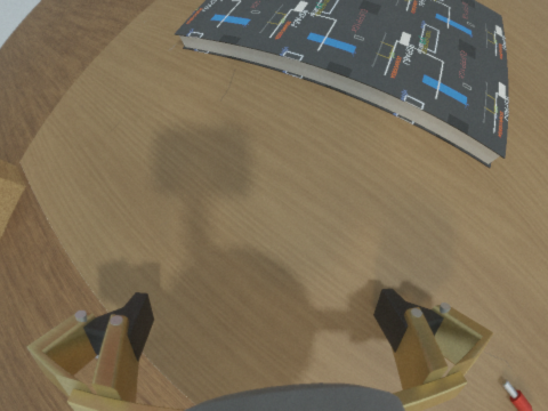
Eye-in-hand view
> farther from camera: the surface at column 306, row 212 or the surface at column 446, row 327?
A: the surface at column 446, row 327
B: the surface at column 306, row 212
B: the surface at column 306, row 212
> is the book @ column 378, row 57 closer than 20cm to the camera
A: No
B: Yes
B: Yes
> Check: the surface at column 251, row 10 nearer than 26cm to camera?
A: Yes
B: No
A: Yes
